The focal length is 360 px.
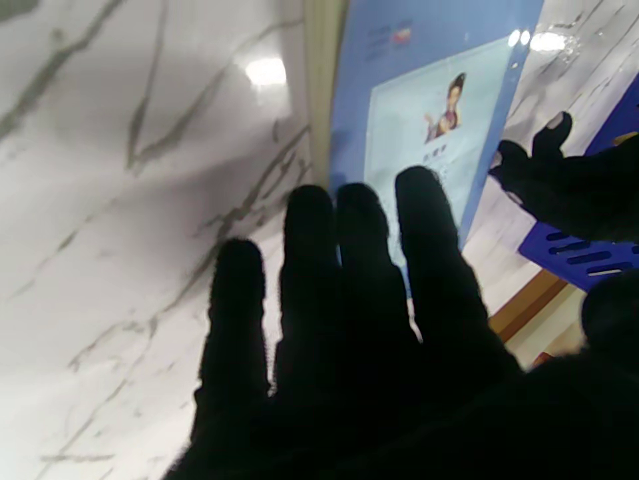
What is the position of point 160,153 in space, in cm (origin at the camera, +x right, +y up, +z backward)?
(-4.5, 2.4, -10.6)

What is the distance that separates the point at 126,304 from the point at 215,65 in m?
0.080

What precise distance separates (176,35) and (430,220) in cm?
8.1

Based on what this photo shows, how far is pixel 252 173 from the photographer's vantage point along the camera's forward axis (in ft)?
0.433

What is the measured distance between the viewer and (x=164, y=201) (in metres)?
0.114

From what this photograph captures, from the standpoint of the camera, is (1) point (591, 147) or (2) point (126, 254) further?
(1) point (591, 147)

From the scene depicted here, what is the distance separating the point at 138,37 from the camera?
0.089 metres

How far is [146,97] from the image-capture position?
3.78 inches

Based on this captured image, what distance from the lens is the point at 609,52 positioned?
30.0 centimetres

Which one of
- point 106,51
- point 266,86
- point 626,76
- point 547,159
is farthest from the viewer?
point 626,76

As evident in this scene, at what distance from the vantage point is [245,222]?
5.54 inches

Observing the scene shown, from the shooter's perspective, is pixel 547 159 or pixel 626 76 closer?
pixel 547 159

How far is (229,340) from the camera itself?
0.103 metres

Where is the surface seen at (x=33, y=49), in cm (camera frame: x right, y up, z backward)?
(-5.8, 3.9, -7.7)

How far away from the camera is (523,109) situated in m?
0.245

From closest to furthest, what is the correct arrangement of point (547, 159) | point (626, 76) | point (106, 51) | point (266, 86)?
point (106, 51), point (266, 86), point (547, 159), point (626, 76)

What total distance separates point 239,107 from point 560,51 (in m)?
0.243

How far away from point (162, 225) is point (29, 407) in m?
0.069

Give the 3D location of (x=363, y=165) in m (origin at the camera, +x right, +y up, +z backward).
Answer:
(0.019, 0.031, -0.151)

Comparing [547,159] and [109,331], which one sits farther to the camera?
[547,159]

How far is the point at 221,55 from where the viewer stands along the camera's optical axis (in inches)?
4.08

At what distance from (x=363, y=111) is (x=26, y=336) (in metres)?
0.129
